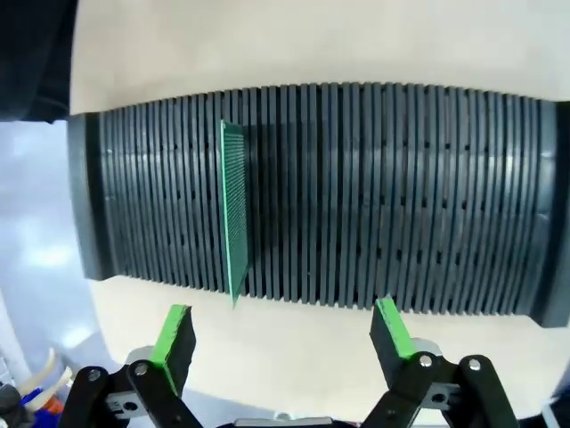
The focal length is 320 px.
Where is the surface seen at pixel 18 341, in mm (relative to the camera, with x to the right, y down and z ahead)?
(-2645, 1212, 2249)

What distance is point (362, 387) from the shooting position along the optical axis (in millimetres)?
295

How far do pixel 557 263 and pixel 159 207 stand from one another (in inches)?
13.77

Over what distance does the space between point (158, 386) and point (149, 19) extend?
33.6 cm

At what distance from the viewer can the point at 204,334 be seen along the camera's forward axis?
0.331 metres

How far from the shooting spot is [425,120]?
0.212 m

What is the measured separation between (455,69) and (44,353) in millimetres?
3206

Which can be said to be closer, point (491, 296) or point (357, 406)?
point (491, 296)

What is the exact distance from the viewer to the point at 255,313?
0.305 meters

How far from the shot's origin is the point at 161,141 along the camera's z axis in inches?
10.82

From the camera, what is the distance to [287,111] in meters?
0.240

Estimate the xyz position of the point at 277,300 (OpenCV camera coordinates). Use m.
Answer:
(-0.006, 0.072, 0.279)

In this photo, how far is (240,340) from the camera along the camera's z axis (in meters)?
0.319

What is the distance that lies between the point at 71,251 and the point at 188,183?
1.794 metres

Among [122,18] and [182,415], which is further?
[122,18]

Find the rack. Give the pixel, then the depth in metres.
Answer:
(401, 197), 0.232 metres

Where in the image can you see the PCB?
(233,215)

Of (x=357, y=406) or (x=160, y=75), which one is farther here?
(x=357, y=406)

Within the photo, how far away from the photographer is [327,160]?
23.8 centimetres
